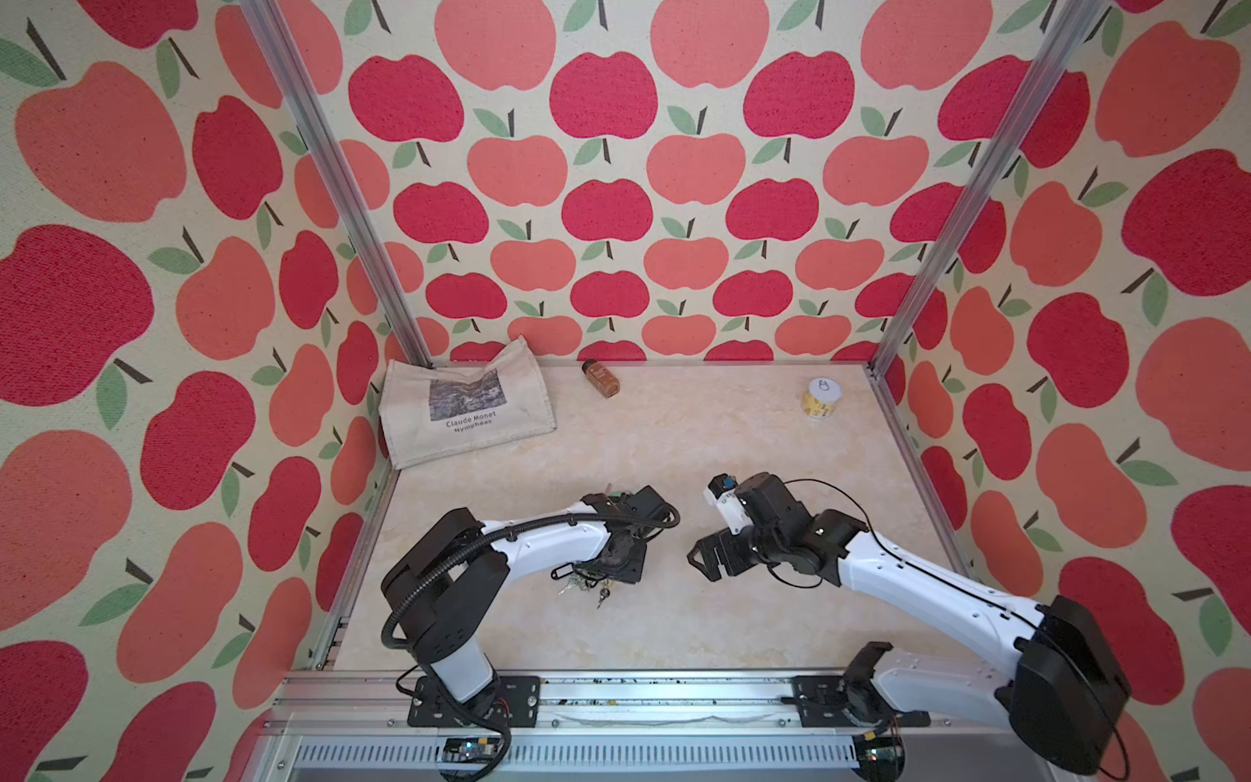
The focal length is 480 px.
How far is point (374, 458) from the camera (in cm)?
106.1
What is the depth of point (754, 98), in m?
0.838
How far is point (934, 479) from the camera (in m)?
1.063
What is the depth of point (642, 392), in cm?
118.3
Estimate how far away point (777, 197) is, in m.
0.961
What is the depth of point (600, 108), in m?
0.848
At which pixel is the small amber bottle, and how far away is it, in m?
(600, 376), 1.162 m
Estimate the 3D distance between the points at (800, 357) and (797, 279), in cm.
23.3
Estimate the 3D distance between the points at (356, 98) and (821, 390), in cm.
108.2
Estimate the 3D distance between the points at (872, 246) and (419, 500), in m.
1.104
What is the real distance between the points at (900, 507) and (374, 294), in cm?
122.4
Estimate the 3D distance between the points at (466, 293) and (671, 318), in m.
0.493
